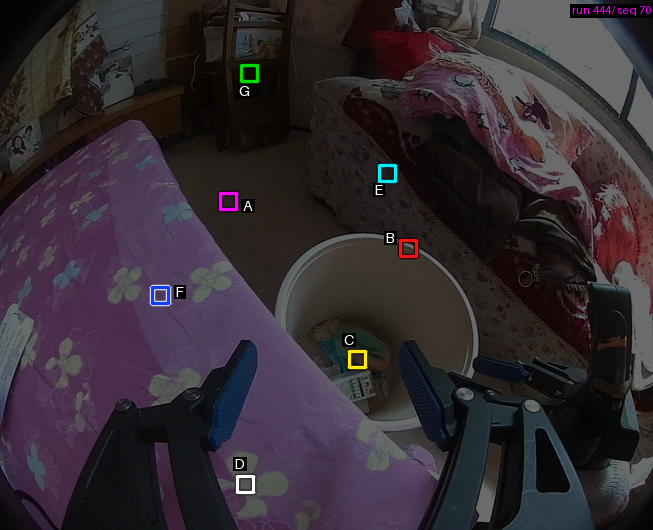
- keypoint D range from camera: 10.4 cm
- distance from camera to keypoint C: 47.6 cm
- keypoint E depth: 59.8 cm
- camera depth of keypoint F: 16.6 cm
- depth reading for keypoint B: 36.1 cm
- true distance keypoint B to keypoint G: 125.8 cm
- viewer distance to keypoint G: 90.8 cm
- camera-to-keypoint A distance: 91.4 cm
